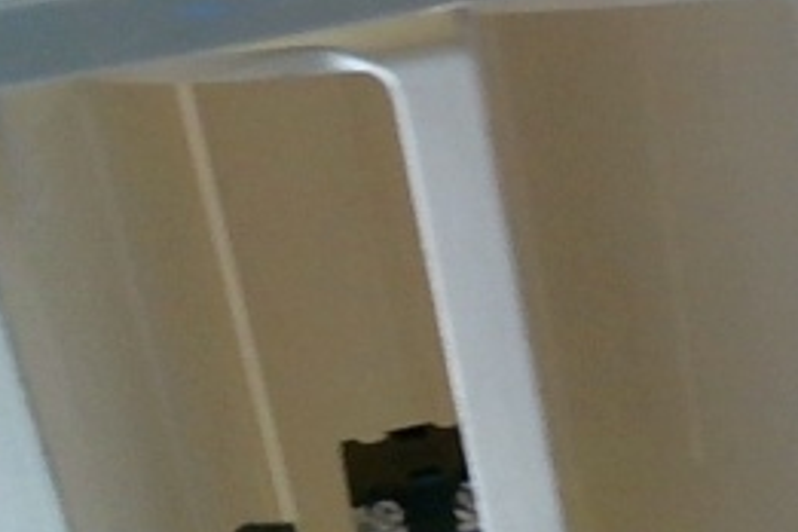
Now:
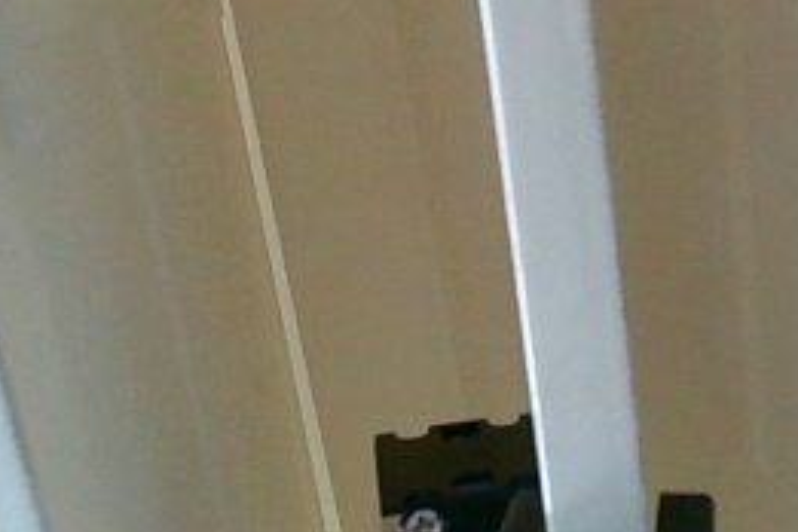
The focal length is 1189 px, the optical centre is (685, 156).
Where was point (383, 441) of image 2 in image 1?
[348, 446]
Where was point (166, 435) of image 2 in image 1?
[149, 456]
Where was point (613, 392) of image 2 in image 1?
[520, 402]
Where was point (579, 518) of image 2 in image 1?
[498, 504]
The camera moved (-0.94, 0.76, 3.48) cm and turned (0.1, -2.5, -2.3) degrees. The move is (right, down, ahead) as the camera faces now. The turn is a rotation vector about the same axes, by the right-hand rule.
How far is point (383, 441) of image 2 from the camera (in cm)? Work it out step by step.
Match in image 1: (348, 446)
Lens distortion: small
With the camera's turn undone = (348, 446) rotated by (-0.1, 2.5, 2.3) degrees = (392, 432)
Parallax in x = 392 − 383 = 9 px, too small to triangulate
Depth ≈ 19.2 cm
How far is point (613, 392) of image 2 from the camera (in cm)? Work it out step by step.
Match in image 1: (520, 402)
Lens distortion: small
With the camera's turn undone = (520, 402) rotated by (-0.1, 2.5, 2.3) degrees = (563, 397)
Parallax in x = 563 − 613 = -50 px
Pixels from centre = 563 − 685 = -122 px
Depth = (focal length × move right − pixels from centre × move ahead) / parallax = (1189 × (-0.94) − (-122) × 3.48) / (-50) = (-1117.66 − (-424.56)) / (-50) = -693.1 / (-50) = 13.9 cm
